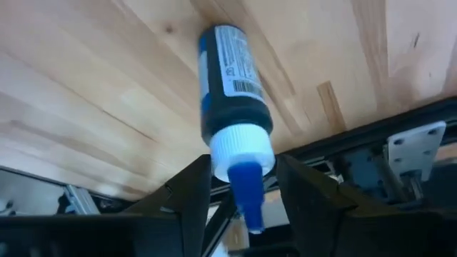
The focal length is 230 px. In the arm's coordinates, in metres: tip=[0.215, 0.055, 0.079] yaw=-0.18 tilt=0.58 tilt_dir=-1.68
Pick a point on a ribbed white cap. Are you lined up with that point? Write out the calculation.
Ribbed white cap: at (240, 145)
Spot straight below the gripper: (250, 166)
Offset right in the picture: about -0.005 m
Offset up in the picture: about 0.017 m
Picture right, in the arm's axes = (cos(yaw), sin(yaw)) = (cos(-0.18), sin(-0.18)) = (0.984, -0.179)
Picture up, in the arm's axes = (-sin(yaw), cos(yaw)) = (0.179, 0.984)
Move = offset right * picture right + offset up * picture up = -0.005 * (0.984, -0.179) + 0.017 * (0.179, 0.984) = (-0.002, 0.018) m
Goal = tip + move = (0.215, 0.055) + (-0.002, 0.018) = (0.213, 0.073) m
Distance to move = sqrt((-0.002)^2 + 0.018^2) = 0.018 m
Lined up (within 0.02 m)? 0.018 < 0.02, so yes
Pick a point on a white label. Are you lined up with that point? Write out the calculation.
White label: at (241, 84)
Spot straight below the gripper: (250, 166)
Offset right in the picture: about -0.003 m
Offset up in the picture: about 0.020 m
Picture right, in the arm's axes = (cos(yaw), sin(yaw)) = (cos(-0.18), sin(-0.18)) = (0.984, -0.179)
Picture up, in the arm's axes = (-sin(yaw), cos(yaw)) = (0.179, 0.984)
Move = offset right * picture right + offset up * picture up = -0.003 * (0.984, -0.179) + 0.020 * (0.179, 0.984) = (0.001, 0.020) m
Goal = tip + move = (0.215, 0.055) + (0.001, 0.020) = (0.216, 0.075) m
Distance to move = sqrt(0.001^2 + 0.020^2) = 0.02002 m
Lined up (within 0.02 m)? 0.02002 >= 0.02, so no
